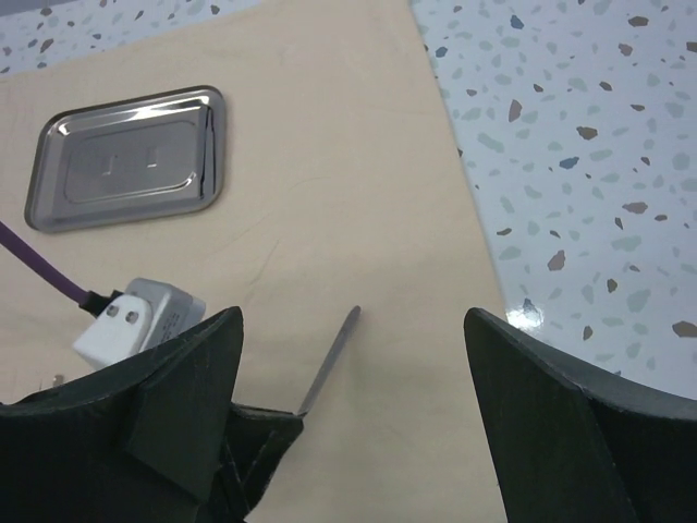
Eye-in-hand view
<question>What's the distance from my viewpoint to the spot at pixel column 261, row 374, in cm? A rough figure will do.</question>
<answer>40 cm</answer>
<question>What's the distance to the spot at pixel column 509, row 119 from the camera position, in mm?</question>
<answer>435 mm</answer>
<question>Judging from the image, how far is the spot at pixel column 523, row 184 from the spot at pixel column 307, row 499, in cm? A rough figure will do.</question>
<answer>34 cm</answer>
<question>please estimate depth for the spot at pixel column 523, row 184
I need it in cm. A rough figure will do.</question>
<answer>41 cm</answer>
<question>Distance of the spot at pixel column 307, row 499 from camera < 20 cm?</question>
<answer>no</answer>
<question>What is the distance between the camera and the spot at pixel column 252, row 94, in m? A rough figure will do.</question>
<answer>0.50 m</answer>
